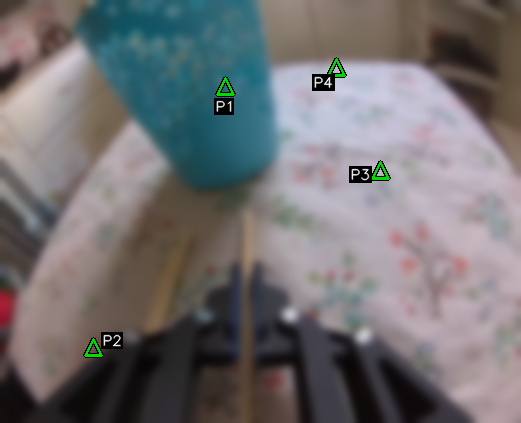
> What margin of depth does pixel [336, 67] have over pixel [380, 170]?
Pixel [336, 67] sits 13.0 centimeters further back.
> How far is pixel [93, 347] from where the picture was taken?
Pixel [93, 347] sits about 11.1 centimeters away.
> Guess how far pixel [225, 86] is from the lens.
Roughly 12.0 centimeters.
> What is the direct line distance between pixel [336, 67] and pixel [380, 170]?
My estimate is 22.5 centimeters.
